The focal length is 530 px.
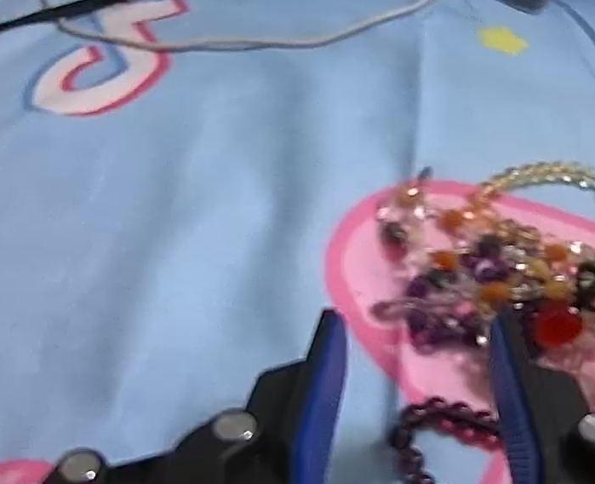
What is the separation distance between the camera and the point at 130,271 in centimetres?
16.8

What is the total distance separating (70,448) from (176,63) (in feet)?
0.560

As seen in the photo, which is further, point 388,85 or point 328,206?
point 388,85

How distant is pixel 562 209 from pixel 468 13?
0.140m

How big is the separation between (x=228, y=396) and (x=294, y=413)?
0.215ft

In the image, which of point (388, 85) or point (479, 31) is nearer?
point (388, 85)

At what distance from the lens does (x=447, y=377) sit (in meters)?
0.149

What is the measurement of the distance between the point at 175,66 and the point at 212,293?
120mm

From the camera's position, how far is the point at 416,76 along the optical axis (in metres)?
0.226

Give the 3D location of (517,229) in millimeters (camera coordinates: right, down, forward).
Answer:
(78, -4, 174)

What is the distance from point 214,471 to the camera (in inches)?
2.84

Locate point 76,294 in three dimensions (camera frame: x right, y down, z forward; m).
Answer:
(-0.074, 0.018, 0.164)

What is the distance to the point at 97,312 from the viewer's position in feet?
0.525

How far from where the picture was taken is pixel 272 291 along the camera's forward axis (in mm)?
165

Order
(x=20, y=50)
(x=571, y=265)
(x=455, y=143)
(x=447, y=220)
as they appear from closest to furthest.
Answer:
1. (x=571, y=265)
2. (x=447, y=220)
3. (x=455, y=143)
4. (x=20, y=50)

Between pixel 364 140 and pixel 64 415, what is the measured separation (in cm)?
14.7

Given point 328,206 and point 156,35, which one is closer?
point 328,206

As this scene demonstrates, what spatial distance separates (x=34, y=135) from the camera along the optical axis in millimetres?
205

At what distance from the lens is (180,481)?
2.77 inches

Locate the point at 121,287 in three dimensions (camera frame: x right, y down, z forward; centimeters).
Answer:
(-5.8, 1.5, 16.5)

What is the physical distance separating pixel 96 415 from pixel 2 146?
0.128m

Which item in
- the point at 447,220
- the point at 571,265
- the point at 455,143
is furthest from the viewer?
the point at 455,143

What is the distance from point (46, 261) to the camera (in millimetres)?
171
